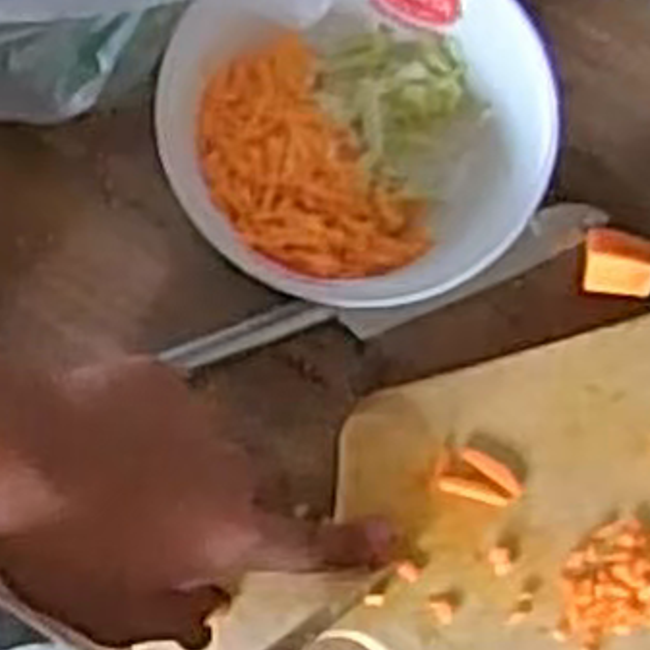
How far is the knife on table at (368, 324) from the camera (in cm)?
62.8
